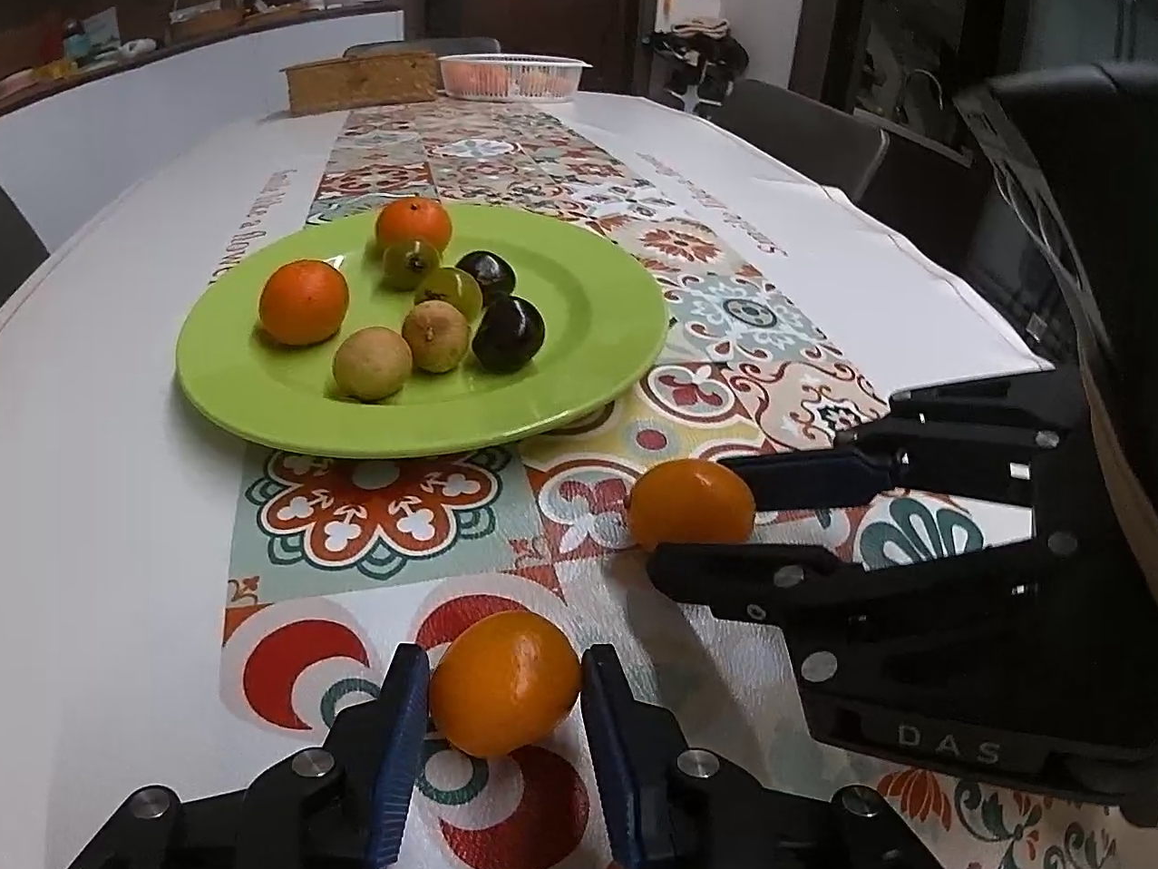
**The wicker box at (346, 82) and the orange fruit at (508, 680): which one is nearer to the camera?**
the orange fruit

**Check whether the width of the orange fruit at (508, 680) is under 0.6 inches.**
nope

**How long would a straight line from the orange fruit at (508, 680) to the white basket at (472, 74) be? A rough figure will do.**
38 inches

